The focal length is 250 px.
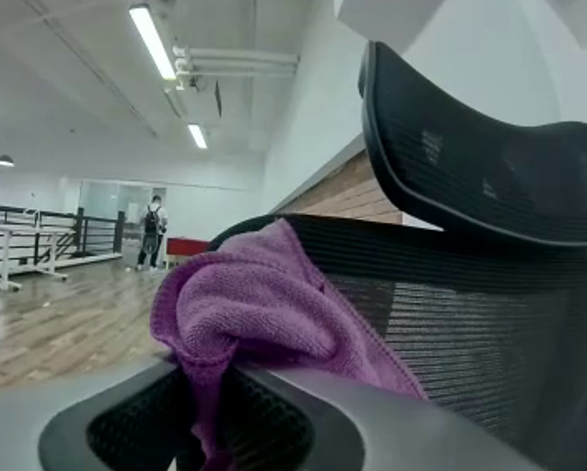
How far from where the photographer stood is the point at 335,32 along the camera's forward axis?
124.5cm

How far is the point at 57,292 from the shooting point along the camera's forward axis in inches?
81.11

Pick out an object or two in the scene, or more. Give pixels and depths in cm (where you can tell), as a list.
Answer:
- cloth [256, 303]: 10.0 cm
- headrest [499, 173]

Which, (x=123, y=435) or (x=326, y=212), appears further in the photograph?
(x=326, y=212)

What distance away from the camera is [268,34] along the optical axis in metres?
2.219

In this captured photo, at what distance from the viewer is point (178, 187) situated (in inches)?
163.44

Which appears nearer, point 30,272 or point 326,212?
point 326,212

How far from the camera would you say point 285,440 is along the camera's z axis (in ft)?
0.229

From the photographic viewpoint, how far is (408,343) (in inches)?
6.67

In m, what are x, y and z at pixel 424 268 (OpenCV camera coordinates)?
(0.094, 0.023, 0.180)

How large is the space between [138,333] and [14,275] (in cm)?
257.4

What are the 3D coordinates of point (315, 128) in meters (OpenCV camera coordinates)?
(0.174, -0.728, 1.701)

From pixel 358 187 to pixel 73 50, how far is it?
11.996 ft

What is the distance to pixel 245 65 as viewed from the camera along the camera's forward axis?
2.398 m

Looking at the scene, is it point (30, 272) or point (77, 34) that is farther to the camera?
point (30, 272)

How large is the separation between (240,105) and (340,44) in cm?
278.0

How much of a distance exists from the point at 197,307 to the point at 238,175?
463.6 cm

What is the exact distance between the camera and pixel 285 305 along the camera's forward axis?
10.4cm
